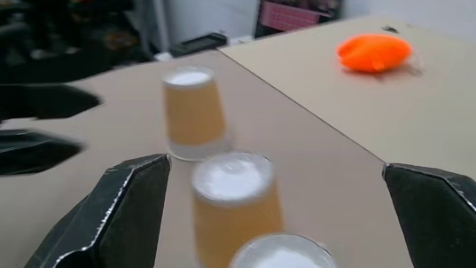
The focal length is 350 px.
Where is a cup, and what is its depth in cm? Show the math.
Position in the image: (196, 122)
Opposite edges: (165, 118), (221, 108)
Size in the image = sqrt((221 - 165)**2 + (118 - 108)**2) = 57 px
Actual size ~ 6.0 cm
Distance from the camera = focal length * actual size / size in the image = 350 * 6.0 / 57 = 36.8 cm
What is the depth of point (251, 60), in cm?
63.0
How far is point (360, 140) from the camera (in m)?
0.401
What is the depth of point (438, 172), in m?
0.081
